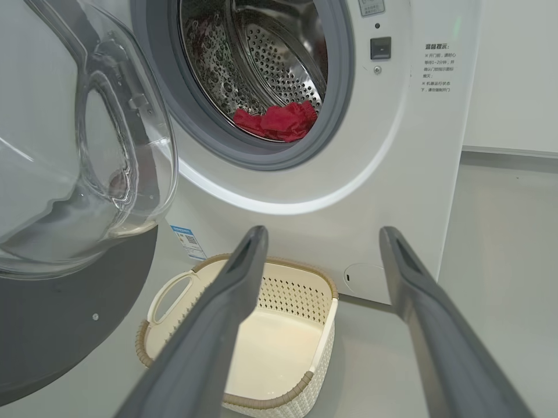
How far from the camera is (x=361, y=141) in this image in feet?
1.20

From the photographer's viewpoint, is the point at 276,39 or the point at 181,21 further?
the point at 276,39

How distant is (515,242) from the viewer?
1.919ft

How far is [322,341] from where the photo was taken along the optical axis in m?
0.35

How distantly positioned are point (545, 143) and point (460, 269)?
0.49m

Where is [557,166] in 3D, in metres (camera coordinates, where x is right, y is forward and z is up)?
(0.858, 0.781, 0.136)

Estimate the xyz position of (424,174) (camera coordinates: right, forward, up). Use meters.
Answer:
(0.176, 0.334, 0.043)

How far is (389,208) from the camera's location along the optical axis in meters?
0.38

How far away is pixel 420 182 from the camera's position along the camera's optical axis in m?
0.34

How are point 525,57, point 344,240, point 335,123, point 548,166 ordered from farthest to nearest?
1. point 548,166
2. point 525,57
3. point 344,240
4. point 335,123

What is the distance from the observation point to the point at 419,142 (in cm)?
31.5

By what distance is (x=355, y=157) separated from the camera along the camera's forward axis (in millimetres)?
380

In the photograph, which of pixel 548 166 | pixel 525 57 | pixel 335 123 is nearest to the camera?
pixel 335 123

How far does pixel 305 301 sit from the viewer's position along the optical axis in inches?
20.31

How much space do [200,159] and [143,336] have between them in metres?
0.30

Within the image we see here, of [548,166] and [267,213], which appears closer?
[267,213]

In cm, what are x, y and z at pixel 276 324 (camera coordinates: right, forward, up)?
(-0.6, 54.4, -22.4)

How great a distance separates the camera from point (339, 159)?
39.6 cm

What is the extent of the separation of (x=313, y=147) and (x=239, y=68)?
1.494 feet

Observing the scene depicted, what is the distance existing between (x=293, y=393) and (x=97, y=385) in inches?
16.46

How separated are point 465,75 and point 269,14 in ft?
1.92

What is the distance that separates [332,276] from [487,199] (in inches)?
21.39

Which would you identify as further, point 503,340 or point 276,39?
point 276,39
